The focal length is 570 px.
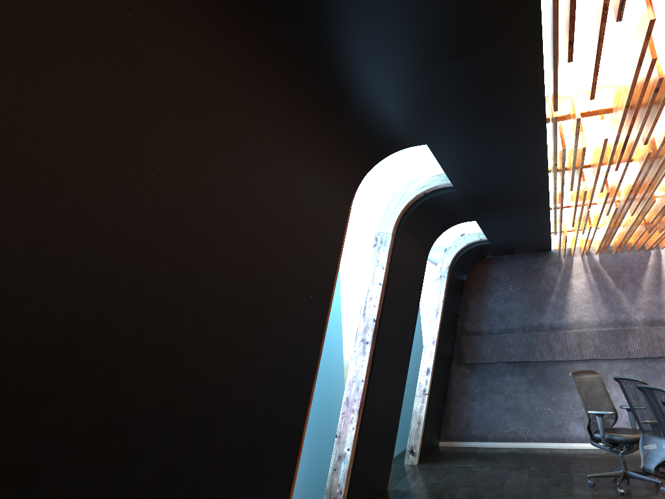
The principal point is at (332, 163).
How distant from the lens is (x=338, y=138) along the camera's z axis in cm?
383

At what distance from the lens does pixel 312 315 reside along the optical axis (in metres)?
4.03

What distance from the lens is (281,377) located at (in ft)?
12.1

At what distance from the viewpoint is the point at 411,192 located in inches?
227

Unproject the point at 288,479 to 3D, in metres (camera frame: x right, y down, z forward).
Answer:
(-0.30, 2.19, 3.95)

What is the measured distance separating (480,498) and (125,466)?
5.03m

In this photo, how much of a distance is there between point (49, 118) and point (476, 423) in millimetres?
9366

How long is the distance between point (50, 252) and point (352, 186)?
272 cm

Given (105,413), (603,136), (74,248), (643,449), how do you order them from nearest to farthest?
1. (74,248)
2. (105,413)
3. (603,136)
4. (643,449)

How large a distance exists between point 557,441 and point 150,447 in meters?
8.34

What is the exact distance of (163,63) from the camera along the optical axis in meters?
2.33

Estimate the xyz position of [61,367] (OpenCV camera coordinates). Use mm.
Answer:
(-963, 722, 2024)

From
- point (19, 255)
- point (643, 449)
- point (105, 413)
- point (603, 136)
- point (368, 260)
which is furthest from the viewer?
point (368, 260)

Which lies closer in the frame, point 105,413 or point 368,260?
point 105,413

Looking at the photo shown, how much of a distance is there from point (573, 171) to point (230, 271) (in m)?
3.17

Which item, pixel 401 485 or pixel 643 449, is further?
pixel 401 485

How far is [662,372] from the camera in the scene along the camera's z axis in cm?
872

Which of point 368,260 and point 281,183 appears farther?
point 368,260

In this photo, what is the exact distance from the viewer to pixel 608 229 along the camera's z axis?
23.9ft

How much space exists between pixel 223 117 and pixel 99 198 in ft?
2.70

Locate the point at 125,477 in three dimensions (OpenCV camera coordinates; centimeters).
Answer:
(-87, 132, 240)

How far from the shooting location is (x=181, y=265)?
8.51ft

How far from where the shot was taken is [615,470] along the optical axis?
21.6ft
